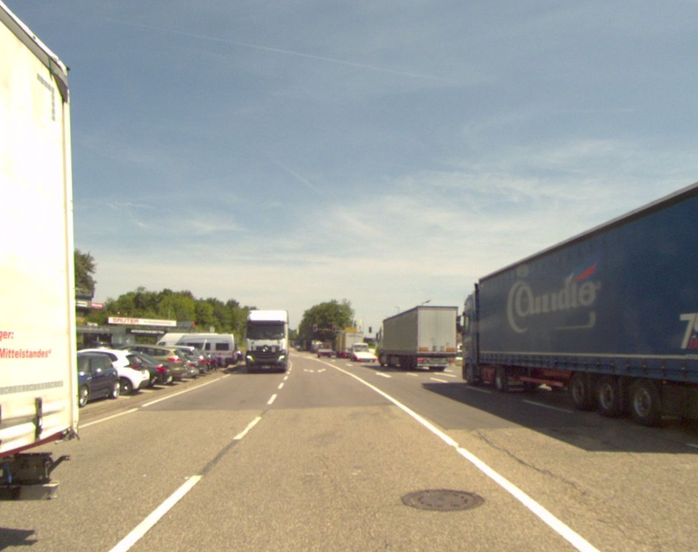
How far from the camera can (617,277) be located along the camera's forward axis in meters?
11.2

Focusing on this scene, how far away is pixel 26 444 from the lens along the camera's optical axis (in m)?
3.81

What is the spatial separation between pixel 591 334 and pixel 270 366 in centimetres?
2369

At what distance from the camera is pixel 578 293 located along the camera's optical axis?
1294 centimetres

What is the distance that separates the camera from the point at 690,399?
8910 mm

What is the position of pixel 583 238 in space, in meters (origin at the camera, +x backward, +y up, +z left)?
(-12.80, 0.75, -5.11)

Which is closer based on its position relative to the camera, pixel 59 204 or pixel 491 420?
pixel 59 204

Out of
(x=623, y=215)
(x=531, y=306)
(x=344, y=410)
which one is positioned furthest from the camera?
(x=531, y=306)

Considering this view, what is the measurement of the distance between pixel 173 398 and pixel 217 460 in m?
11.1

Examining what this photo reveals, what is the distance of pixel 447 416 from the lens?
11857 millimetres

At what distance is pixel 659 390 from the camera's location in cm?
982

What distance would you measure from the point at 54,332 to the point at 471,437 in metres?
7.03

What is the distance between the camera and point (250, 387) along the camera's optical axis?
23592 millimetres

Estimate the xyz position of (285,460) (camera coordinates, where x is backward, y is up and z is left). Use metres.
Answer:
(-8.24, -2.82, 0.99)

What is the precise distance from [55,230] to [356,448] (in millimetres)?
6084

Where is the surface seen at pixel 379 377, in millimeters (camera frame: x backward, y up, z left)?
(-26204, -4827, -1318)

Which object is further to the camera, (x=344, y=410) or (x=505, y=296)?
(x=505, y=296)

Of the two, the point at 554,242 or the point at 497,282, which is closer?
the point at 554,242

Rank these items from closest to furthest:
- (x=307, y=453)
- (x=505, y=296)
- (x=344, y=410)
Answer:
(x=307, y=453) → (x=344, y=410) → (x=505, y=296)

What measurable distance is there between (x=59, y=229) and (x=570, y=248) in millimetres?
11560

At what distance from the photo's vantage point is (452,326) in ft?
112

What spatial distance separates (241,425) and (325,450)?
12.9ft

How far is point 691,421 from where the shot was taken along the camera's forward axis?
9.15 m
